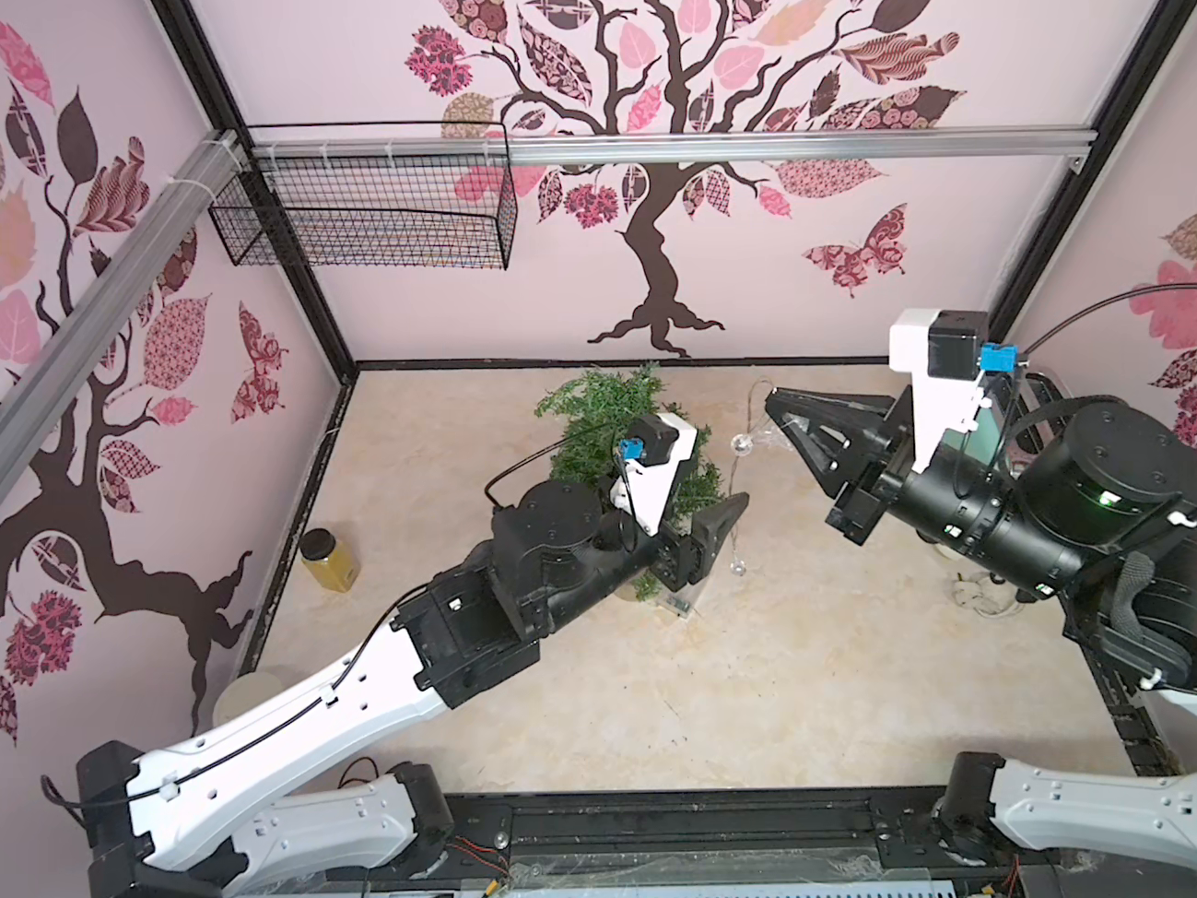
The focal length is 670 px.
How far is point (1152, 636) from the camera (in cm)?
35.9
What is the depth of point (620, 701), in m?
0.86
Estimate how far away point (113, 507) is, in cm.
72.8
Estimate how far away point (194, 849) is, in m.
0.41
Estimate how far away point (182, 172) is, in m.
0.83
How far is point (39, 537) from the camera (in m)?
0.63
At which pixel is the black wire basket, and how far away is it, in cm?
(365, 196), 97.1 cm
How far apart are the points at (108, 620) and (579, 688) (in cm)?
52.9
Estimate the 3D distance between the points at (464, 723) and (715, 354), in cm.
74.9
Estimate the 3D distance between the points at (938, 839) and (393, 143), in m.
1.10
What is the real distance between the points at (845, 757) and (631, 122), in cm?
88.1
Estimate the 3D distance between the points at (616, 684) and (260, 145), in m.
0.89
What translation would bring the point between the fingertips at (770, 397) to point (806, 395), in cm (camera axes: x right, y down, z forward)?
2.1, -0.1, -1.6
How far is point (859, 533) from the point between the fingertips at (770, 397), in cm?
10.9
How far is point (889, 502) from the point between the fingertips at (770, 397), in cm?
11.1
